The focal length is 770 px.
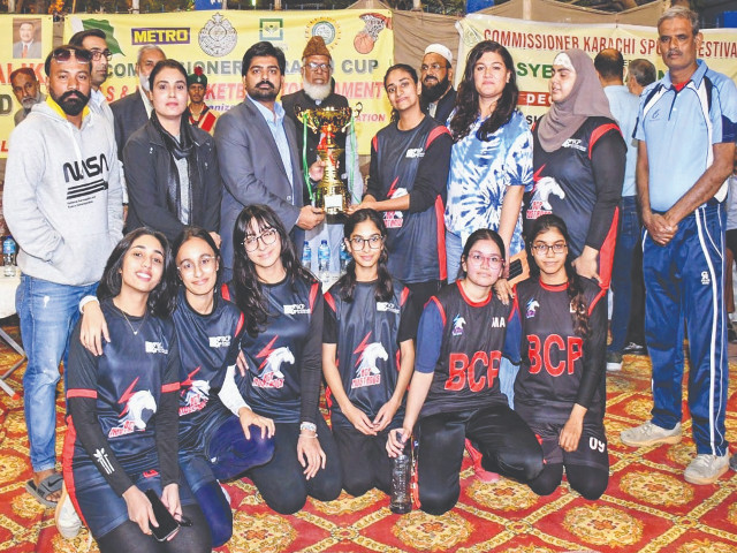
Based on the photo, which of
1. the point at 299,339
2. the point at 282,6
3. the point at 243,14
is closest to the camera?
the point at 299,339

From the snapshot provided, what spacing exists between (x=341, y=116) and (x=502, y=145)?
1.03 meters

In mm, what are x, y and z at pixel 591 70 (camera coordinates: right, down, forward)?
(1106, -1020, 3816)

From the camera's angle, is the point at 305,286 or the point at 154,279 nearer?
the point at 154,279

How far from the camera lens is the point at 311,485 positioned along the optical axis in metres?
3.52

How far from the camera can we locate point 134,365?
118 inches

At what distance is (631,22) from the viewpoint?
327 inches

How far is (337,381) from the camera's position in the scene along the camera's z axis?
372cm

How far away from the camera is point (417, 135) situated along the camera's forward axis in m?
3.99

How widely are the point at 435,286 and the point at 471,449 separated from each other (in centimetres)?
85

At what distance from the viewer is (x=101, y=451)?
2816mm

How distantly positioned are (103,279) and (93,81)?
1719 mm

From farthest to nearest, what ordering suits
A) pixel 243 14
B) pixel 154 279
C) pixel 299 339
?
1. pixel 243 14
2. pixel 299 339
3. pixel 154 279

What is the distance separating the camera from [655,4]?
834cm

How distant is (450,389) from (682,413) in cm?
148

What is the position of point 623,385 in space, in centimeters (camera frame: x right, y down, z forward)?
(177, 76, 534)

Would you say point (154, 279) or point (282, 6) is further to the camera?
point (282, 6)

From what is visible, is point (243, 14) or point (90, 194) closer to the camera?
point (90, 194)

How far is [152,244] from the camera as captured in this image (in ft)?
9.91

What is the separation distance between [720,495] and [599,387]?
72cm

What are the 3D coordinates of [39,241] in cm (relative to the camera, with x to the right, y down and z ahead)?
(-141, -15, 329)

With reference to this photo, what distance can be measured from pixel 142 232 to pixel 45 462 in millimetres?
1300

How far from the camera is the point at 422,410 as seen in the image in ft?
12.3
